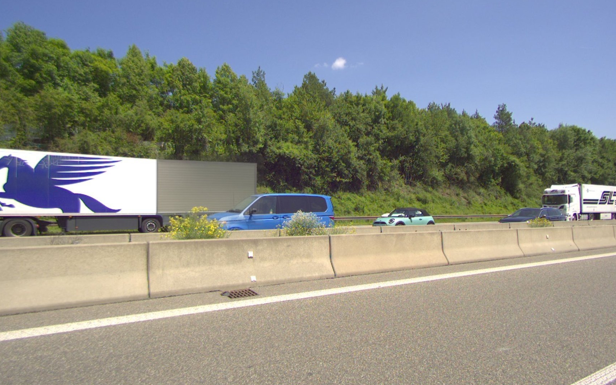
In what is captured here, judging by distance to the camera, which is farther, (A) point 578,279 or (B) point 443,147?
(B) point 443,147

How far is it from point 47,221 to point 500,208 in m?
53.1

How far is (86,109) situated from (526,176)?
68.6 m

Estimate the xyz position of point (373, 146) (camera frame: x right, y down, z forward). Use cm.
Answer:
(807, -554, 4451)

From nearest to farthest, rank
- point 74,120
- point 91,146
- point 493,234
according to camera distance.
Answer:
point 493,234 → point 91,146 → point 74,120

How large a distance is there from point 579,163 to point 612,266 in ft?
263

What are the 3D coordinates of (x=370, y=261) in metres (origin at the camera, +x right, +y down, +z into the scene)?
(1.36, 1.45, 7.75)

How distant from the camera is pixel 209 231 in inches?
271

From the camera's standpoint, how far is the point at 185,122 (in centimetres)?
3442

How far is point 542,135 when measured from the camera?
254 ft

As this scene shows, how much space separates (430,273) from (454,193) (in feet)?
168

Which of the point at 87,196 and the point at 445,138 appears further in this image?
the point at 445,138

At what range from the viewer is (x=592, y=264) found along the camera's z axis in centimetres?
936

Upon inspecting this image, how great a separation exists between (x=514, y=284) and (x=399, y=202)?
37.1 m

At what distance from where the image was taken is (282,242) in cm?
670

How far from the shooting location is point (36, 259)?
4.69 m

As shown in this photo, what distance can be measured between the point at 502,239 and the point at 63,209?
61.3 ft

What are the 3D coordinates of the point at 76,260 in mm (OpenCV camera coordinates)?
(-3335, 943, 4986)

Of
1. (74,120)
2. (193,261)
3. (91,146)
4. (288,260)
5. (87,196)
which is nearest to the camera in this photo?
(193,261)

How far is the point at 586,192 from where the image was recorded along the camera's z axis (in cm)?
3903

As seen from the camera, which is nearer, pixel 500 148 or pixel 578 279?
pixel 578 279

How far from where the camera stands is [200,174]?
20.5m

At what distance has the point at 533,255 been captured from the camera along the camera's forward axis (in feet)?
34.2
